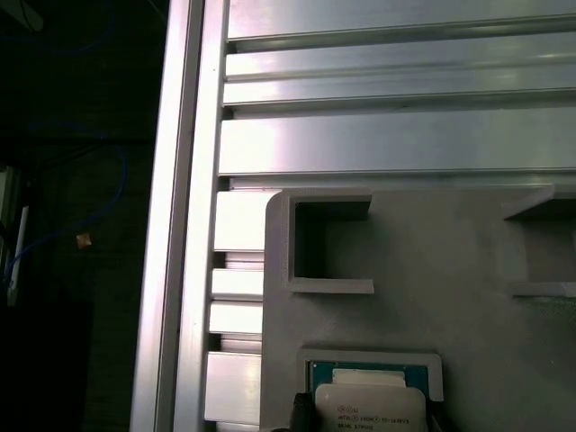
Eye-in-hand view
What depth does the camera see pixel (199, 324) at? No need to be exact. The camera is 0.17 m from pixel (199, 324).
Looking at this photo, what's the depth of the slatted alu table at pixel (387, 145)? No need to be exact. The slatted alu table at pixel (387, 145) sits about 0.17 m away.
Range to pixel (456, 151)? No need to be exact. About 0.17 m.
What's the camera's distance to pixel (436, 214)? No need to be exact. Roughly 0.16 m from the viewpoint.
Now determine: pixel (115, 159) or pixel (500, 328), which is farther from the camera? The farther one is pixel (115, 159).
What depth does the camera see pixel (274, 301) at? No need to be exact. Depth: 0.15 m.
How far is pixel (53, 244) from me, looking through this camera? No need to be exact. Estimated at 1.04 m.
